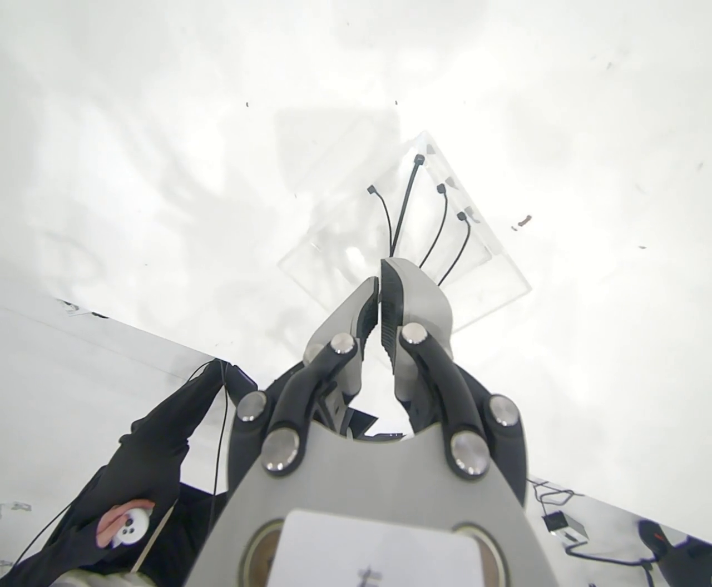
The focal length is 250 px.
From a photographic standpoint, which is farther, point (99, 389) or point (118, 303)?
point (99, 389)

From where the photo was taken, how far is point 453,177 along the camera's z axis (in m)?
0.14

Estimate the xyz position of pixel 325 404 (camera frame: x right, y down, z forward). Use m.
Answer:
(-0.016, 0.040, 0.076)

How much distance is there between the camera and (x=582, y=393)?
0.21 metres

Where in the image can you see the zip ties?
(405,205)

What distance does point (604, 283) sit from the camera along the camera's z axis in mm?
165

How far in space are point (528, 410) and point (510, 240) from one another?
165 mm

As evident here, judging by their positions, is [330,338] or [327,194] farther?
[327,194]

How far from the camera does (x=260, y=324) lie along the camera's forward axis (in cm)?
19.5

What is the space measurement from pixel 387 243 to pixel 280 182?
0.07 metres

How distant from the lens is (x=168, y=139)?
14.2 centimetres

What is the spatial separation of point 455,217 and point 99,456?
97.48 inches

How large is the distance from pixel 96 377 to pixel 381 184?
1829mm

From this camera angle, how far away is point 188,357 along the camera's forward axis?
44.19 inches

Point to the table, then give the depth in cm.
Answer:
(166, 166), 14.8 cm

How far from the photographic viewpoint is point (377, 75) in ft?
0.41

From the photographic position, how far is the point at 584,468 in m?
0.25

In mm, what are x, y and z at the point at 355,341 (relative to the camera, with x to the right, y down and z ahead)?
(-8, 23, 87)

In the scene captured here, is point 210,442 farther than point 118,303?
Yes
